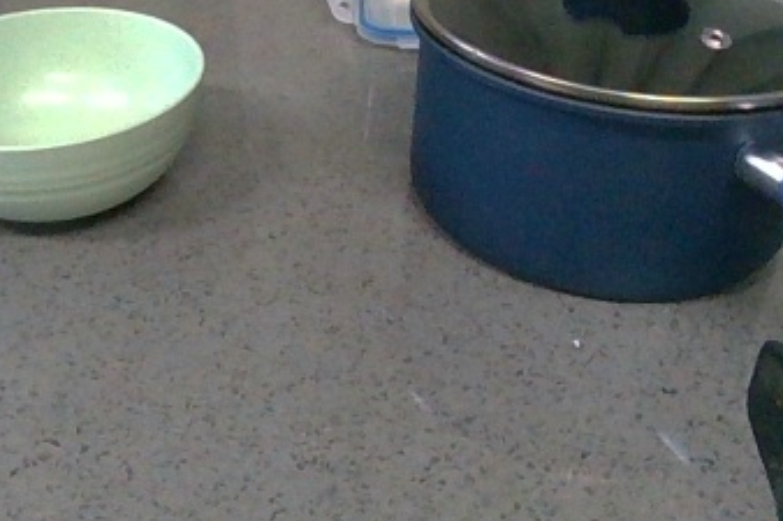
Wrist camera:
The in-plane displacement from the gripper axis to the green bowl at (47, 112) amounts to 11.9 centimetres left and 13.3 centimetres down.
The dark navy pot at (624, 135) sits 23.1 centimetres from the gripper's fingertips.
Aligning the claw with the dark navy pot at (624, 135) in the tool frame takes 10.6 centimetres right and 7.6 centimetres down.
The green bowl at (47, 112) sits 36.4 centimetres from the gripper's fingertips.
